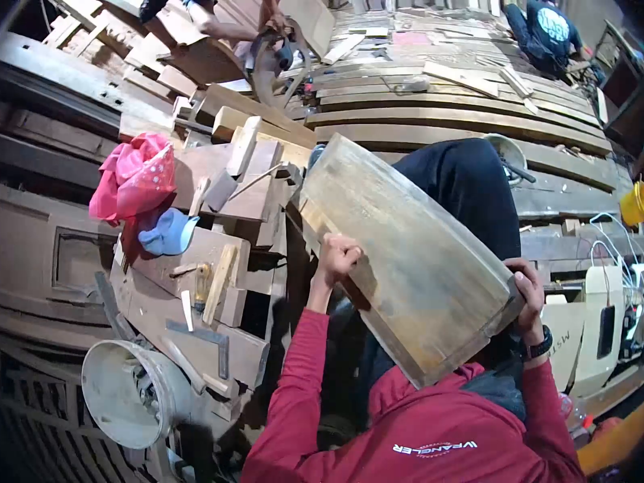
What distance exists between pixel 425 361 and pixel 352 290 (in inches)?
8.57

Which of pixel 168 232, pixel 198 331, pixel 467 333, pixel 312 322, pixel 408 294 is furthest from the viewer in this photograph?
pixel 168 232

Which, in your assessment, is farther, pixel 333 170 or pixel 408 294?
pixel 333 170

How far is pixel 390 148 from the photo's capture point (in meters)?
1.260

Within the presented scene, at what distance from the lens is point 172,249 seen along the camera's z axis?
638mm

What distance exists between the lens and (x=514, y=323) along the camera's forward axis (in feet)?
1.124

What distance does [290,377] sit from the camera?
17.02 inches

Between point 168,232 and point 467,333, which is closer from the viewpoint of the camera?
point 467,333

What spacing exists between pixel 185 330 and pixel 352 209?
551mm

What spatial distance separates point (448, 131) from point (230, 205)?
115.9cm

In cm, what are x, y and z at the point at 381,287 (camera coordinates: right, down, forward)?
(11.6, 9.0, 46.6)

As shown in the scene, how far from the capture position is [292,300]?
0.790m

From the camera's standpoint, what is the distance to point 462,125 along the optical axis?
107.1 cm

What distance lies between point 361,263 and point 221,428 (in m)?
0.718

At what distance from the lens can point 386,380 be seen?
16.81 inches

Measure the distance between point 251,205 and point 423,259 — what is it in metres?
0.415

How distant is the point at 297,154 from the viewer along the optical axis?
1018 millimetres

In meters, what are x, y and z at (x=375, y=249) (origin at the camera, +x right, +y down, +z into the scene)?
(0.107, 0.016, 0.486)

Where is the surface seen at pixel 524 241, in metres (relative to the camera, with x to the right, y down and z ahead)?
(0.691, 0.002, 0.632)

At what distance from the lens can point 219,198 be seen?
24.63 inches

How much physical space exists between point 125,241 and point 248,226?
1.991 feet

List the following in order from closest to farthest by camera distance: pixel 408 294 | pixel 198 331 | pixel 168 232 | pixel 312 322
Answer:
pixel 408 294, pixel 312 322, pixel 198 331, pixel 168 232
